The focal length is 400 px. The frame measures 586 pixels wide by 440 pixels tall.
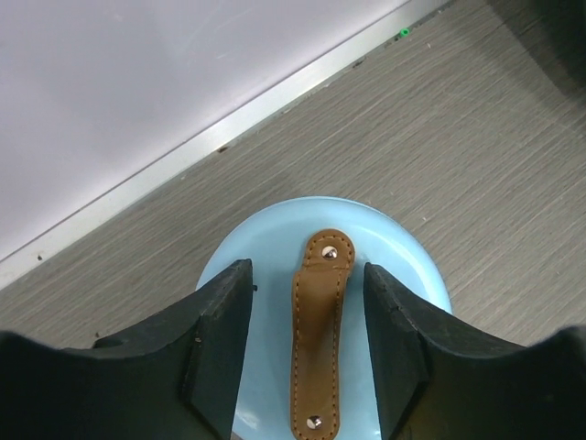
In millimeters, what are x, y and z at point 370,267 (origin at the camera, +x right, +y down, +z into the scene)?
(27, 16, 136)

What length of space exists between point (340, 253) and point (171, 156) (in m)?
0.238

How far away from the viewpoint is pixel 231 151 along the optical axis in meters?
0.343

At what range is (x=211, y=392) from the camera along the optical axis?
0.305 ft

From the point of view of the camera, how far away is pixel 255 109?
349mm

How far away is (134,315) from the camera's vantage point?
0.320 metres

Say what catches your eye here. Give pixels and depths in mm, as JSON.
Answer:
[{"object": "brown handle", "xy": [319, 339], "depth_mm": 144}]

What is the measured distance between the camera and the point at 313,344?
0.473ft

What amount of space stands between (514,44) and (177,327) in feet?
1.325

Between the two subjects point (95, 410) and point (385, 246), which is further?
point (385, 246)

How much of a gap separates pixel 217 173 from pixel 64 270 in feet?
0.477

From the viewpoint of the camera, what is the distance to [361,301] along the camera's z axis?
0.495 ft

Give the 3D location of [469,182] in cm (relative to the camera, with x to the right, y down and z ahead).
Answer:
(15.3, -3.2, 33.6)

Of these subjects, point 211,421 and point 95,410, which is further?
point 211,421

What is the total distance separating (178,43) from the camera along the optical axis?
0.243 meters

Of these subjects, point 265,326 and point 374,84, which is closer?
point 265,326

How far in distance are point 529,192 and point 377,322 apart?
29.3 cm

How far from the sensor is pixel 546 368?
38 mm
